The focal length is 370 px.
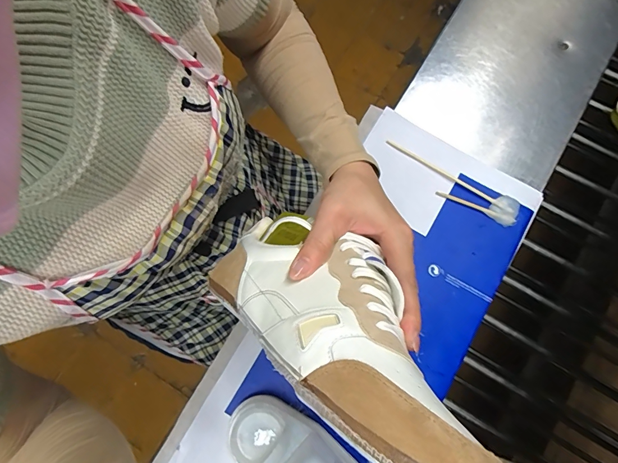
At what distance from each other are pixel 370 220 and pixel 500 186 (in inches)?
12.86

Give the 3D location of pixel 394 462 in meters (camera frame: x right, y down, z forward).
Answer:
(0.034, 0.092, 0.147)

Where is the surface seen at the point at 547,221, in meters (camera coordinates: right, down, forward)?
(0.525, -0.022, 0.817)

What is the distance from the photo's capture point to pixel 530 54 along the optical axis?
56.2cm

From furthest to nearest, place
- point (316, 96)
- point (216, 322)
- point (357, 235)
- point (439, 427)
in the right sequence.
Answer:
point (216, 322), point (316, 96), point (357, 235), point (439, 427)

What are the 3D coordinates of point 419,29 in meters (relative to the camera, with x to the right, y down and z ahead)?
(0.431, -0.791, 1.454)

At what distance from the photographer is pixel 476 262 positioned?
0.492 m

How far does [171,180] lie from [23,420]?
212mm

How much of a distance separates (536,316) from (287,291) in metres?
0.711

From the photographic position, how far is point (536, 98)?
0.539 m

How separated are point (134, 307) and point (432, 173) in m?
0.419

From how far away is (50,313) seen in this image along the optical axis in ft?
0.771

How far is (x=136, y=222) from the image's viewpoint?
254mm

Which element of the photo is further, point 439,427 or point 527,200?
point 527,200

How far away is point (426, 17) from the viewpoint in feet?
4.855

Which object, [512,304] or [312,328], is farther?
[512,304]

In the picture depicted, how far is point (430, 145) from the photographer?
1.701 feet

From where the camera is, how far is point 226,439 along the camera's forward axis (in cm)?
45.0

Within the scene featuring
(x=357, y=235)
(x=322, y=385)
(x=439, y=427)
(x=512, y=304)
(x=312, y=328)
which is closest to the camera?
(x=439, y=427)

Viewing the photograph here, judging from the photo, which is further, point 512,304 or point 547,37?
point 512,304

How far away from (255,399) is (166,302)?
15.8cm

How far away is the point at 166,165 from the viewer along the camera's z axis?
0.834ft

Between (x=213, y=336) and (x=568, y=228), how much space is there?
762 mm
